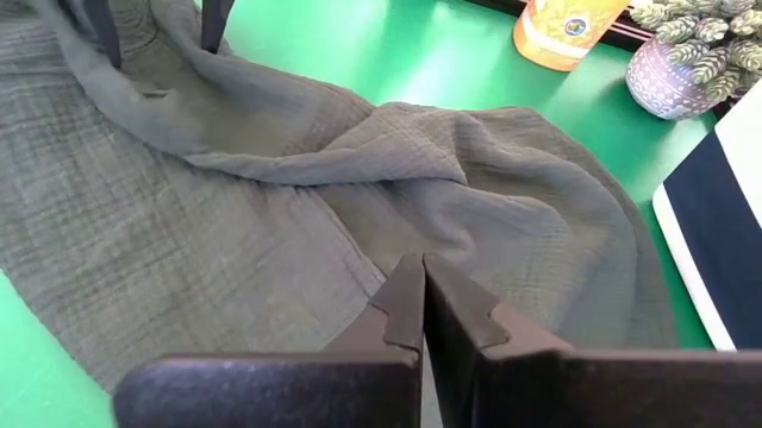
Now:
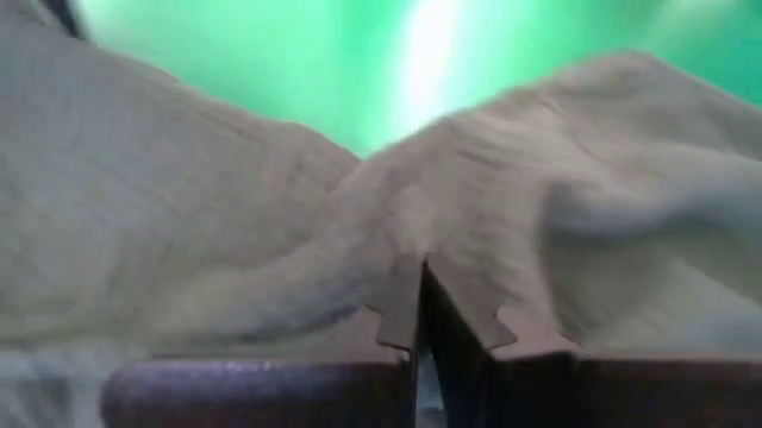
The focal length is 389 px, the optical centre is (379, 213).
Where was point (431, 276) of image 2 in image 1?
on the gripper
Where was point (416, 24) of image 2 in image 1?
[423, 77]
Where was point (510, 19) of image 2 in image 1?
[472, 83]
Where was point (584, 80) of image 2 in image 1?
[502, 115]
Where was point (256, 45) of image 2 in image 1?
[341, 71]
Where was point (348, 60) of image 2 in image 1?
[388, 87]
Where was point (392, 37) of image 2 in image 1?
[411, 81]
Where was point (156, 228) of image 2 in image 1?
[306, 138]
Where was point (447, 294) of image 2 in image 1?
on the gripper
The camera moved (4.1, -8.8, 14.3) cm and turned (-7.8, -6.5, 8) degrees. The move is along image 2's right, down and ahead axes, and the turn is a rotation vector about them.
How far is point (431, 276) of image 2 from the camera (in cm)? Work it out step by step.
Match in image 1: it moves with the camera, so can't triangulate
Depth by eye ~ 9.1 cm
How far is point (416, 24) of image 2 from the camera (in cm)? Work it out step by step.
Match in image 1: (423, 77)
Lens distortion: small
Corrected for the turn = (423, 77) rotated by (7.8, 6.5, -8) degrees = (448, 3)
Disparity in x = 448 - 416 = 32 px
Pixels from centre = 448 - 379 = 69 px
Depth = (focal length * move right - pixels from centre * move ahead) / disparity = (389 * 4.1 - 69 * 14.3) / 32 = (1594.9 - 986.7) / 32 = 608.2 / 32 = 19.0 cm
